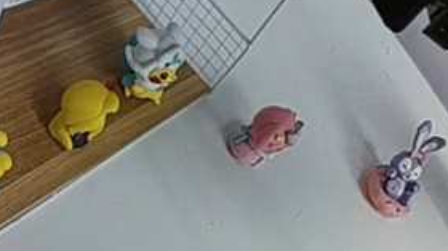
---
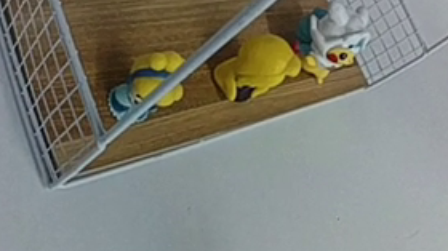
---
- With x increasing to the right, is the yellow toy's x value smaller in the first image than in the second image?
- Yes
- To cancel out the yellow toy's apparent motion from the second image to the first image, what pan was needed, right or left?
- Left
